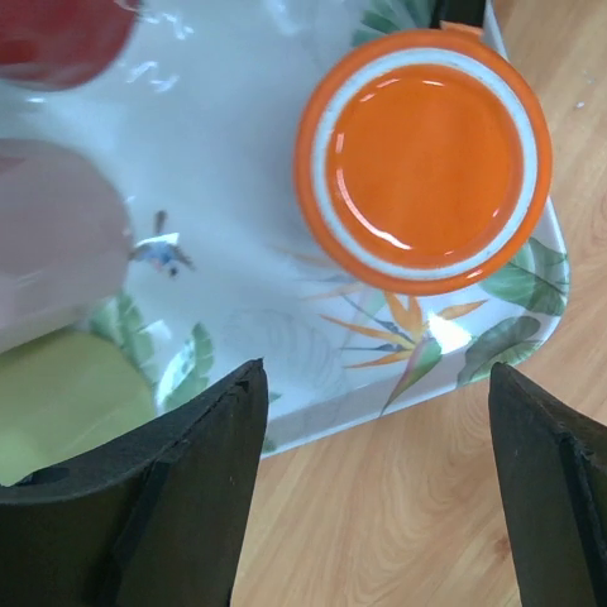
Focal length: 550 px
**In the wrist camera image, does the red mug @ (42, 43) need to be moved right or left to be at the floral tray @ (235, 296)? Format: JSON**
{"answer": "right"}

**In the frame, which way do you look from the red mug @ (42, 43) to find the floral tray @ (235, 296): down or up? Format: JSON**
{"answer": "down"}

